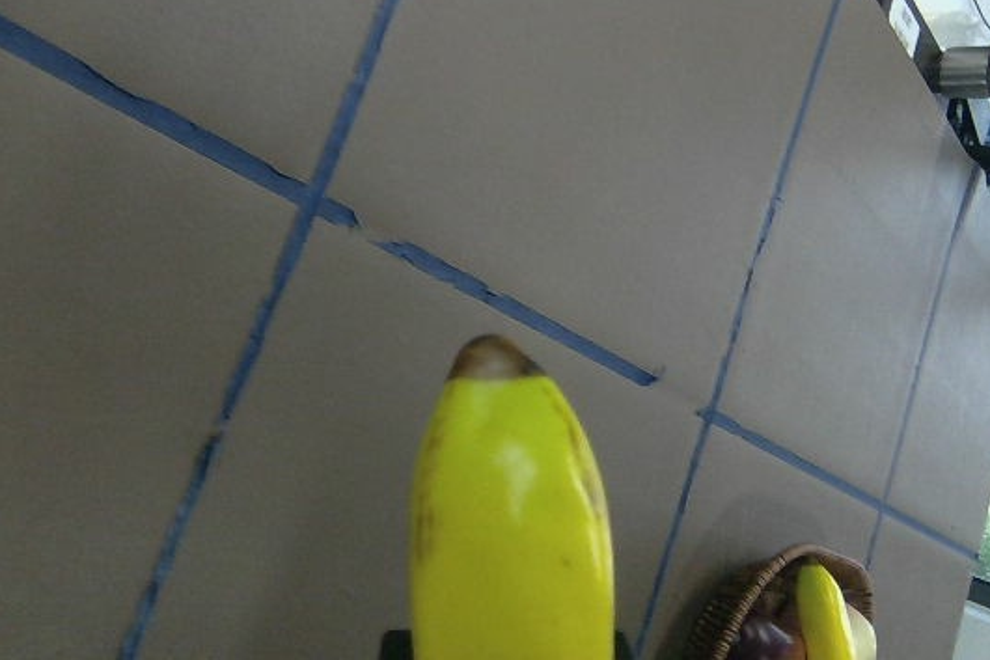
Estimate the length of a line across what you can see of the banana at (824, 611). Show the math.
Actual span: about 3.4 cm
Edge pixels: (800, 616), (844, 607)
Apparent span = sqrt((844 - 800)^2 + (616 - 607)^2) = 45 px
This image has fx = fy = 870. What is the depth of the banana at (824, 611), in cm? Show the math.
Distance = focal length * actual span / apparent span = 870 * 3.4 / 45 = 65.7 cm
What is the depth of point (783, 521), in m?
0.754
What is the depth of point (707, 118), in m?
0.605
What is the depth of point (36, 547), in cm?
32.6
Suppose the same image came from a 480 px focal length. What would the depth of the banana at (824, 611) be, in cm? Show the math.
Distance = focal length * actual span / apparent span = 480 * 3.4 / 45 = 36.3 cm
